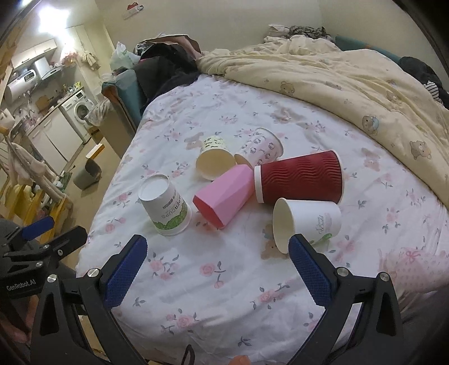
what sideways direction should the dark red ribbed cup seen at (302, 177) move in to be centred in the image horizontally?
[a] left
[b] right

[a] left

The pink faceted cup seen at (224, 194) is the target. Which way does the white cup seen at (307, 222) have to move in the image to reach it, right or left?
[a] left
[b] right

[a] left

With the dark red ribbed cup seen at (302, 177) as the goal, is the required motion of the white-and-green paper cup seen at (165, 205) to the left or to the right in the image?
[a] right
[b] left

[a] right

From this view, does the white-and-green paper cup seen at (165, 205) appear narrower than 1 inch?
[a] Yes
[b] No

[b] No

